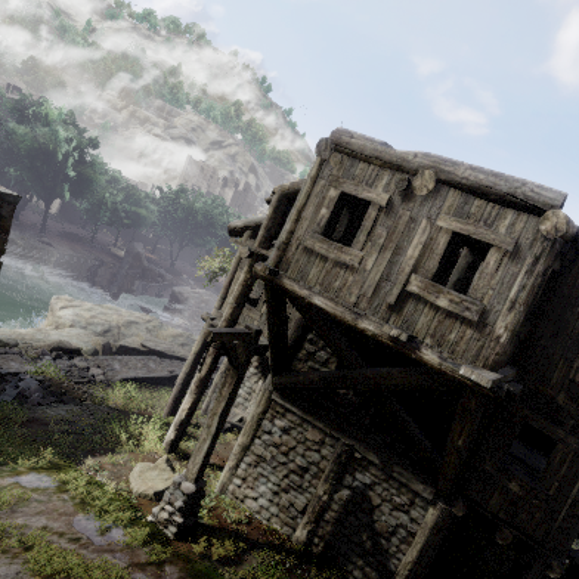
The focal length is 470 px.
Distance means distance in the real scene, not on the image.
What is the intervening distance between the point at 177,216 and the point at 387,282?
213 feet

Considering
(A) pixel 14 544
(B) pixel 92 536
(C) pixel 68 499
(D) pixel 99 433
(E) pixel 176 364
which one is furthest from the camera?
(E) pixel 176 364

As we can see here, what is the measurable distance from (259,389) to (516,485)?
35.2 feet

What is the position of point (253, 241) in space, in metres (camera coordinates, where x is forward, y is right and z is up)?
(15.95, -1.11, 1.50)

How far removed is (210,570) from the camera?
28.9 feet

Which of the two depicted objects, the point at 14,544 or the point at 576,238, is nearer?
the point at 14,544

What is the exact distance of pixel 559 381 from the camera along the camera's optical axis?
28.1 feet

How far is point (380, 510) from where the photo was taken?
9757 mm

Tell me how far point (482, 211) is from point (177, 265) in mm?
74064

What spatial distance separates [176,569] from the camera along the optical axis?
8476 mm

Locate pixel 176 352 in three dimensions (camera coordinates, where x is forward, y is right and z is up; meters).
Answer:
(27.78, -6.41, -3.72)

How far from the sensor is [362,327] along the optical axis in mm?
8341

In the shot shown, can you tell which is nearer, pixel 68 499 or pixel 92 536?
pixel 92 536

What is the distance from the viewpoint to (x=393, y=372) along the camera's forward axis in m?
8.59

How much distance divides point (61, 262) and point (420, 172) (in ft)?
159

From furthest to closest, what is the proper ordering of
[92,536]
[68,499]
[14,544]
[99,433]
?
1. [99,433]
2. [68,499]
3. [92,536]
4. [14,544]

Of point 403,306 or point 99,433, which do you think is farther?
point 99,433

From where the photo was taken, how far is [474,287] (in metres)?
7.50

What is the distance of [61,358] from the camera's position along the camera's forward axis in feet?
69.4

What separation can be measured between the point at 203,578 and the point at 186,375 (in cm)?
872

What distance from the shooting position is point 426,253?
319 inches

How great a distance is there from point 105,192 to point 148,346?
129ft

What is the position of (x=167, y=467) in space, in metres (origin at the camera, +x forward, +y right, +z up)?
(11.62, -2.99, -4.44)
